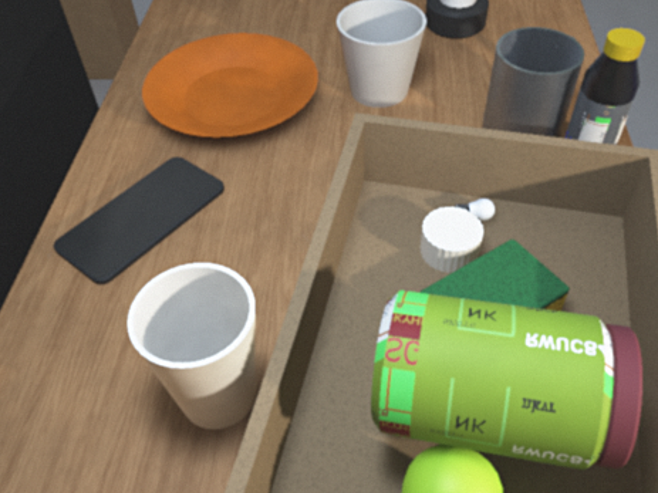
Operator: Which is closer: the bottle at (607,90), the cup at (380,63)?
Robot: The bottle.
Operator: Distance of the spot at (468,87) from the lens?
Robot: 73 cm.
Operator: How far away from the viewer does the phone at (138,219) sit?
Robot: 60 cm.
Operator: Find which of the cap at (451,239) and the spot at (468,91) lies farther from the camera.
Robot: The spot at (468,91).
